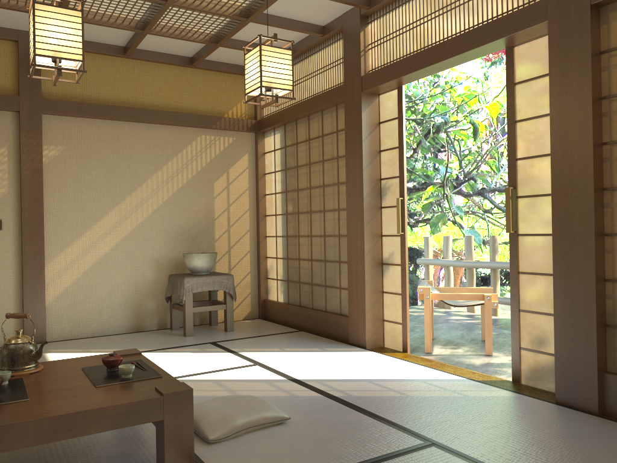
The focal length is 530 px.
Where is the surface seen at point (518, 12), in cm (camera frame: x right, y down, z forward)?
(129, -134, 328)

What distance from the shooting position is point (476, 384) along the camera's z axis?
3.48m

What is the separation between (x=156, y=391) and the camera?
7.60 feet

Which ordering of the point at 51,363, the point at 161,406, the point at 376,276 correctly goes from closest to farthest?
the point at 161,406, the point at 51,363, the point at 376,276

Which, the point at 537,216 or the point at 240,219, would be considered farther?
the point at 240,219

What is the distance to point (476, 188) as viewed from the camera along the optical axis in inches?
396

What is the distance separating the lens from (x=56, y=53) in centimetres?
251

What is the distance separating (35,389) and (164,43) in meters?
4.10

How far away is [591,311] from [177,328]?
4.09 metres

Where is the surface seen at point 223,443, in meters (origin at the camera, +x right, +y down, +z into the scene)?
(-0.41, 1.03, 2.59)

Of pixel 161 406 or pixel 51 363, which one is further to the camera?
pixel 51 363

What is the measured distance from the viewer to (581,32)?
2941 mm

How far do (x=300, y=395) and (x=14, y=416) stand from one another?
172 cm

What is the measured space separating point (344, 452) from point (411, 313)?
4929mm

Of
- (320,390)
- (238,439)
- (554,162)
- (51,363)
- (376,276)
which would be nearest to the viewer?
(238,439)

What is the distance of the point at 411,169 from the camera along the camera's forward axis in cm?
1058

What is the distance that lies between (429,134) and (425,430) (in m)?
8.45

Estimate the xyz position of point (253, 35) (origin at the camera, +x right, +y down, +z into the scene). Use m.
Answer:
(-0.55, -1.96, 5.35)

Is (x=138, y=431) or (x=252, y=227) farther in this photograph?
(x=252, y=227)

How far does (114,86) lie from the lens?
5594 millimetres

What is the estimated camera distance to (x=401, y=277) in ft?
14.8

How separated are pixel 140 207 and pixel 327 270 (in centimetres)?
213

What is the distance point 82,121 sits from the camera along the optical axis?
17.8 ft
